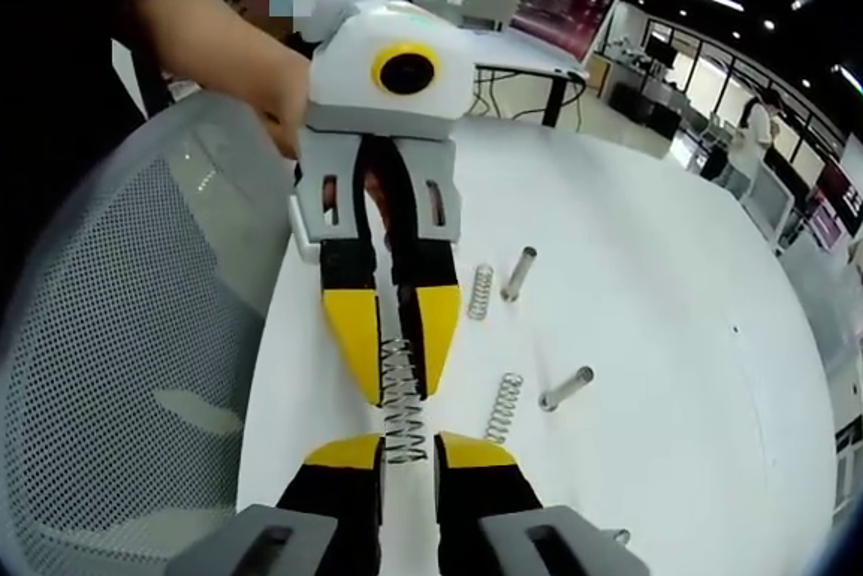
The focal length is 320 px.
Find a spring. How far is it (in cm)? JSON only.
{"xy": [401, 400], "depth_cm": 12.6}
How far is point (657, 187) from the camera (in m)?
0.443
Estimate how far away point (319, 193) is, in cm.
13.1
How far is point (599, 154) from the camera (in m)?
0.483
